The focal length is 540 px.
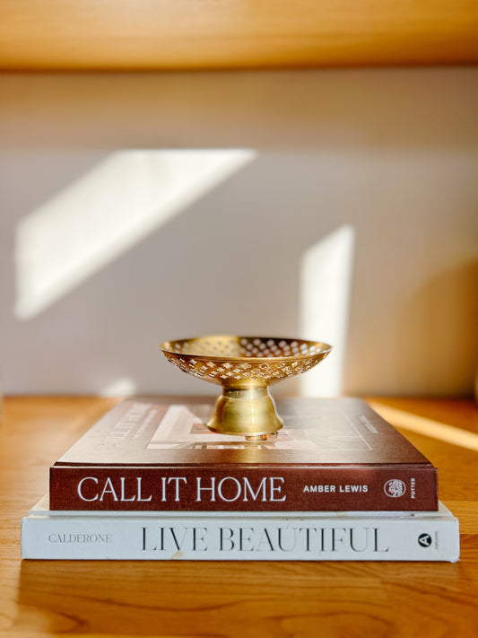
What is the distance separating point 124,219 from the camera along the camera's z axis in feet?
3.38

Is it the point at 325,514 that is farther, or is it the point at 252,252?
the point at 252,252

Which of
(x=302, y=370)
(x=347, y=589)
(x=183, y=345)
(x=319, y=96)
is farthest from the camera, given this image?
(x=319, y=96)

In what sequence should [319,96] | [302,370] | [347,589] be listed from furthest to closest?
[319,96] > [302,370] > [347,589]

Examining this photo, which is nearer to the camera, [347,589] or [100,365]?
[347,589]

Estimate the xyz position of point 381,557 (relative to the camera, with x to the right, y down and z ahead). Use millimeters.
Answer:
(118, 197, 446)

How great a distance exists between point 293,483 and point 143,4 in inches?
27.1

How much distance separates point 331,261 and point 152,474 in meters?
0.67

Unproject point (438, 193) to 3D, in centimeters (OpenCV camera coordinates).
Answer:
(37, -24, 101)

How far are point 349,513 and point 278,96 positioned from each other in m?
0.80

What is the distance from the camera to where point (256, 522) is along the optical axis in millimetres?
448

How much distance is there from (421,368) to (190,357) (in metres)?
0.64

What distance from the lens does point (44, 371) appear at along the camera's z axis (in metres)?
1.06

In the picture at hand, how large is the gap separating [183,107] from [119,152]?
0.15 metres

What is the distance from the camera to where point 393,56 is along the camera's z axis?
37.3 inches

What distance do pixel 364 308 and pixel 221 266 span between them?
29 centimetres

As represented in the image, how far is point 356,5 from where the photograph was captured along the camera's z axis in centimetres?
76

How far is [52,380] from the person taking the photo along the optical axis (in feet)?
3.49

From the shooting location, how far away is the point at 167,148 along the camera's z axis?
1.02 m

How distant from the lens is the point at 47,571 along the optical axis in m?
0.43

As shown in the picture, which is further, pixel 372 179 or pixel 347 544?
pixel 372 179

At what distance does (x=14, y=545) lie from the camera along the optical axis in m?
0.47

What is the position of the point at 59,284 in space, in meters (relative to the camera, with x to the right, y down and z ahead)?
(-0.35, -0.07, 1.04)
